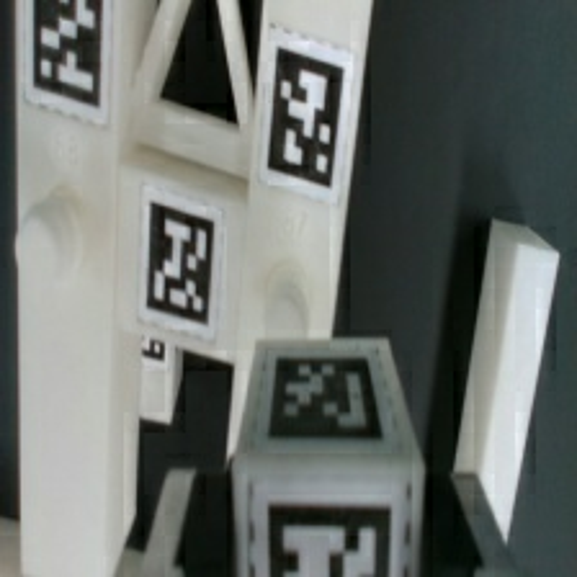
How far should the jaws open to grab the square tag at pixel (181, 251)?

0.025 m

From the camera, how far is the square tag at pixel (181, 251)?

0.130 m

